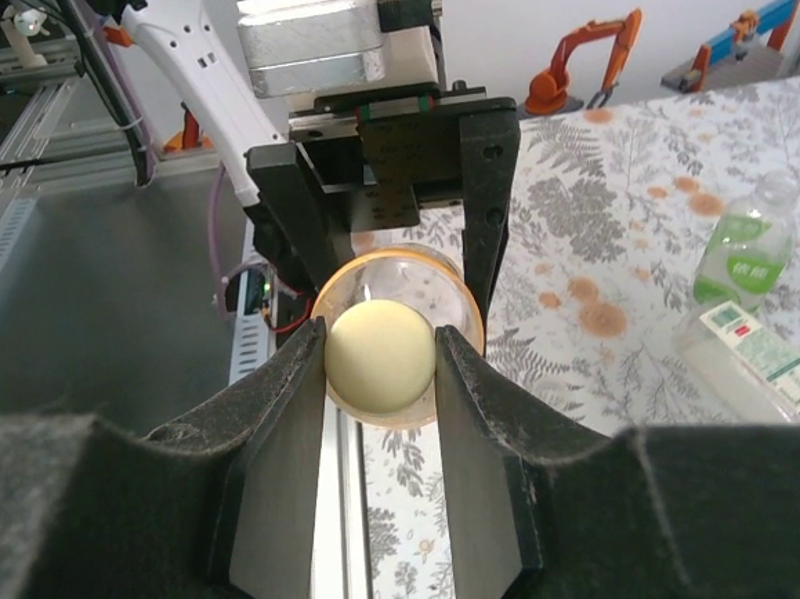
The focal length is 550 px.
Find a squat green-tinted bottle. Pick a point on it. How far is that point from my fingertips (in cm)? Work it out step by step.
Where the fingertips would meet: at (381, 335), depth ~ 14.9 cm
Squat green-tinted bottle: at (742, 247), depth ~ 46.4 cm
Forward = object depth - fingertip depth = 46.4 - 14.9 = 31.5 cm
Right of the fingertips ~ 30.7 cm
Down from the fingertips ~ -3.5 cm
Distance = sqrt(forward**2 + right**2 + down**2) = sqrt(31.5**2 + 30.7**2 + (-3.5)**2) = 44.1 cm
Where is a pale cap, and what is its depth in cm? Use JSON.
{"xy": [382, 351], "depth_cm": 13.7}
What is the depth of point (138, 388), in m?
0.570
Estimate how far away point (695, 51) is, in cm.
82.4
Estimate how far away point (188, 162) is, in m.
0.829
